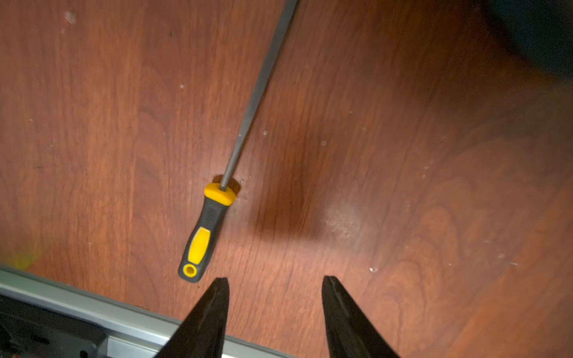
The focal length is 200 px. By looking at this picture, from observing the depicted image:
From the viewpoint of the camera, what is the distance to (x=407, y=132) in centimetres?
10.6

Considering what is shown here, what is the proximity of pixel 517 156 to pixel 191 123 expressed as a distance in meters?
0.176

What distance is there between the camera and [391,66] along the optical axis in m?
0.098

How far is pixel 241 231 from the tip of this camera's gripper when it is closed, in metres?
0.044

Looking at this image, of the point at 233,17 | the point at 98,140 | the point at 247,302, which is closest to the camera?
the point at 233,17

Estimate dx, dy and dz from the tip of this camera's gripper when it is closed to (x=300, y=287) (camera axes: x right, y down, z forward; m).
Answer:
(0.014, 0.019, 0.040)

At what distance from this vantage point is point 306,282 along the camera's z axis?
134mm

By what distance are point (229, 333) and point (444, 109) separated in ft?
0.630

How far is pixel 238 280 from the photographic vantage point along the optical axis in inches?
5.39

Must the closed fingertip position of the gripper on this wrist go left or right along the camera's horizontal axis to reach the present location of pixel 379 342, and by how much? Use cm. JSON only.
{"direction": "right", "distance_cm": 3.1}

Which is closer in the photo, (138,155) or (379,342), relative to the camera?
(379,342)

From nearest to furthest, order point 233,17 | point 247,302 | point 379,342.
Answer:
point 379,342, point 233,17, point 247,302

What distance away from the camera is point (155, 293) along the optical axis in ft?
0.474

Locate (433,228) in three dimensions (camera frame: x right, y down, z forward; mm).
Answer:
(92, 28, 120)

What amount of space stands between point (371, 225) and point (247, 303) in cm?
9.8

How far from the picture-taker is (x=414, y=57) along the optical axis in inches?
3.81

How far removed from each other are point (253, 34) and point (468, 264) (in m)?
0.177

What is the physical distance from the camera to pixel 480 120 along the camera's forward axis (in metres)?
0.103

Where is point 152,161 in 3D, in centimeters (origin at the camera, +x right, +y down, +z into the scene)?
(-7.5, -0.9, 11.9)

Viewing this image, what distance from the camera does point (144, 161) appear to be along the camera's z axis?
0.119m

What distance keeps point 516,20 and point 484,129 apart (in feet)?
0.145

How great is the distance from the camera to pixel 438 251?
124mm

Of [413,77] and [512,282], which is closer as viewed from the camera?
[413,77]

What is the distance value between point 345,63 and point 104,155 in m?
0.144

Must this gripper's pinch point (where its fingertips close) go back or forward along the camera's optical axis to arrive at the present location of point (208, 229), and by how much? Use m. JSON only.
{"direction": "forward", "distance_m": 0.020}

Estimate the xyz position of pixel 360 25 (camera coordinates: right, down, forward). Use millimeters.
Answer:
(38, -67, 95)
